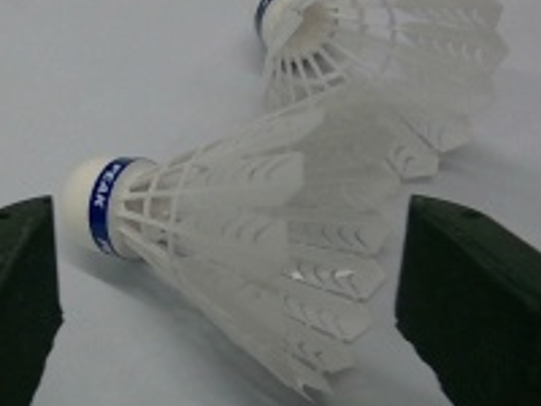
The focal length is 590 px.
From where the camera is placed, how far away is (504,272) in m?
0.08

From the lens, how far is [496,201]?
0.17 metres

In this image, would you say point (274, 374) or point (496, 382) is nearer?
point (496, 382)

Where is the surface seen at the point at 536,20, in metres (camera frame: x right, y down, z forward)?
(0.087, -0.061, 0.209)

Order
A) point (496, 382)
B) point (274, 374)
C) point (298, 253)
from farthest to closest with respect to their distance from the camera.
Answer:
point (298, 253) → point (274, 374) → point (496, 382)

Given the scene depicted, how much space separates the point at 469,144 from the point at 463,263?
0.324 ft

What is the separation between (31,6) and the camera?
22.5 centimetres

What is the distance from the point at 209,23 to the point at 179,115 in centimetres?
4.7

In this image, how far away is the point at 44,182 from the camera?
6.73 inches

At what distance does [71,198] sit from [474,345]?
0.10 m

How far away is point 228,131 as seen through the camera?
0.598 feet

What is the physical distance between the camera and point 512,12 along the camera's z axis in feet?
0.70

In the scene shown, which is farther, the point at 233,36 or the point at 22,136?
the point at 233,36

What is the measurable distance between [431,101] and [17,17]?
15.8 centimetres

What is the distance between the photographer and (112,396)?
0.436 feet

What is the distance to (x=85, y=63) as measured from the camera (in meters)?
0.20

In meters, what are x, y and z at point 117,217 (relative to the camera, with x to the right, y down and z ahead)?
(-0.036, 0.003, 0.135)

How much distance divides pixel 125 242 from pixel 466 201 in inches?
3.57

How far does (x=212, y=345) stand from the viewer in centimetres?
14.1

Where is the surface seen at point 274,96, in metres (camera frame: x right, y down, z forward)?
(0.001, -0.034, 0.190)

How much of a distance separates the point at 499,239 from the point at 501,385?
0.066ft

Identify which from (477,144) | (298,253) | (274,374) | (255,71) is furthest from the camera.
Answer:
(255,71)

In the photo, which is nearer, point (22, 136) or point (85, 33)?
point (22, 136)
